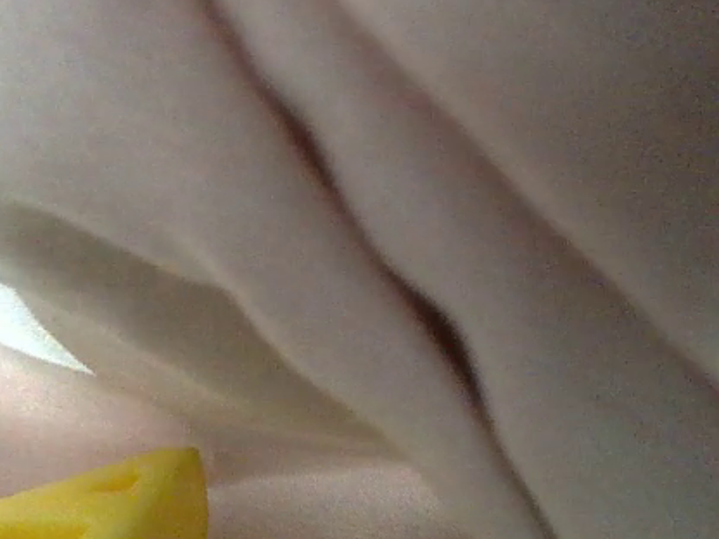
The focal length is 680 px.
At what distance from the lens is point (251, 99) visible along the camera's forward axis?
0.249 ft

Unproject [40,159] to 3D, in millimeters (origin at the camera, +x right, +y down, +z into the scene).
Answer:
(-39, -13, 82)

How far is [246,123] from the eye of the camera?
0.076 m

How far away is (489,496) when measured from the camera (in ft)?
0.278

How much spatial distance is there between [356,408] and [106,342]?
0.036 meters

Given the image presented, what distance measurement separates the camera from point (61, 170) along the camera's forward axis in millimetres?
82

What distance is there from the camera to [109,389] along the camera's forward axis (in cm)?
10.3

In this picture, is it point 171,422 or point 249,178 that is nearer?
point 249,178

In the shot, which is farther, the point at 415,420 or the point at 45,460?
the point at 45,460

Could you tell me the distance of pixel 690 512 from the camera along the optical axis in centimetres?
7.3

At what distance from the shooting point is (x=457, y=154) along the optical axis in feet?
0.245

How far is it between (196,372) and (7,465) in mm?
40

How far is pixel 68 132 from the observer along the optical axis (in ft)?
0.260

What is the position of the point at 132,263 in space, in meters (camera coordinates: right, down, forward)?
(-0.030, -0.001, 0.090)

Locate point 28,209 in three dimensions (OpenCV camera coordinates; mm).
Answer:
(-42, -8, 87)

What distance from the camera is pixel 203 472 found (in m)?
0.095

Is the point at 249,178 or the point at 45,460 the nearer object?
the point at 249,178

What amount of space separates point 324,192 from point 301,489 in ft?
0.147

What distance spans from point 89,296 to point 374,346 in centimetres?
3.9
